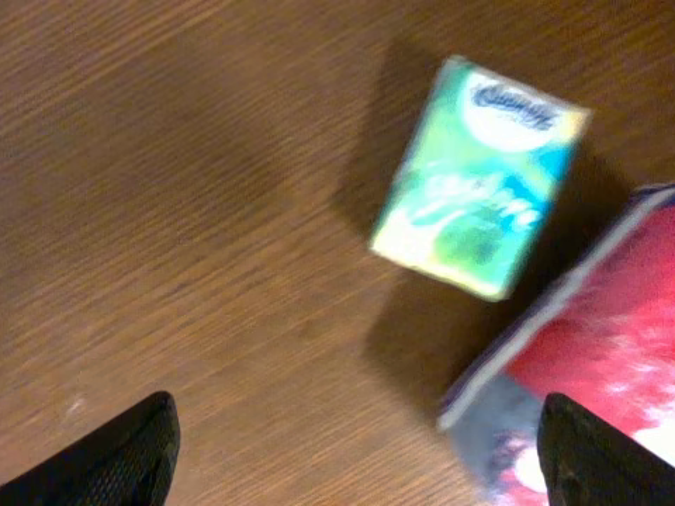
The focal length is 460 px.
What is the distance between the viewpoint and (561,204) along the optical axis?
19.0 cm

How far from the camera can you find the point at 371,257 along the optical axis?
0.190 m

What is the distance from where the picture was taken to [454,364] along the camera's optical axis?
0.191 m

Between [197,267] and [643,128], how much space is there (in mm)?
198

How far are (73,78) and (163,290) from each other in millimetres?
93

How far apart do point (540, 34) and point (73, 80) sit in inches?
7.63

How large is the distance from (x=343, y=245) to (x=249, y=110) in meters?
0.067

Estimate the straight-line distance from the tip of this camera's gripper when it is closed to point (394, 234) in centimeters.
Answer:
8.4

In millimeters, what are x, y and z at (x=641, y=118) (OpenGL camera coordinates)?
(131, 58, -190)

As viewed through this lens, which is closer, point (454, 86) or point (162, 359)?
point (454, 86)

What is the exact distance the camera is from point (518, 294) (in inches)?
7.51

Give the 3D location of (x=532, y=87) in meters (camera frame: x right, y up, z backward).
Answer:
(0.082, 0.070, -0.189)

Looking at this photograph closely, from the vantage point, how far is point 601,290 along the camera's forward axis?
5.38 inches

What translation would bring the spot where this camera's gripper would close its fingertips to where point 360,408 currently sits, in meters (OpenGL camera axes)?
(0.007, -0.031, -0.096)

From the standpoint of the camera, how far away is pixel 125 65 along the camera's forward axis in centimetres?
18.7

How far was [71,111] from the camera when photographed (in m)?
0.187

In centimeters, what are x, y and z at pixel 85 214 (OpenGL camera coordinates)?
(-10.2, 1.6, -18.8)

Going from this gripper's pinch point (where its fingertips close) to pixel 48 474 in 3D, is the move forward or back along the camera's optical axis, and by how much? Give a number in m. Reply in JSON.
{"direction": "back", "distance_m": 0.031}

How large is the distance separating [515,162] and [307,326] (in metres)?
0.103

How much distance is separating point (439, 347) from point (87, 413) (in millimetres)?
148

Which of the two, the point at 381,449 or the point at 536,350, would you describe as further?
the point at 381,449

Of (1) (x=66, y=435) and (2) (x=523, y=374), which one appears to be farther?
(1) (x=66, y=435)

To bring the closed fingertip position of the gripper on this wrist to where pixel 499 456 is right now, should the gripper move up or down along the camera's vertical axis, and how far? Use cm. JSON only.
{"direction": "down", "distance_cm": 3.0}

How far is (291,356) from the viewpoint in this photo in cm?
19.0

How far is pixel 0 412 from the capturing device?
18.9 cm
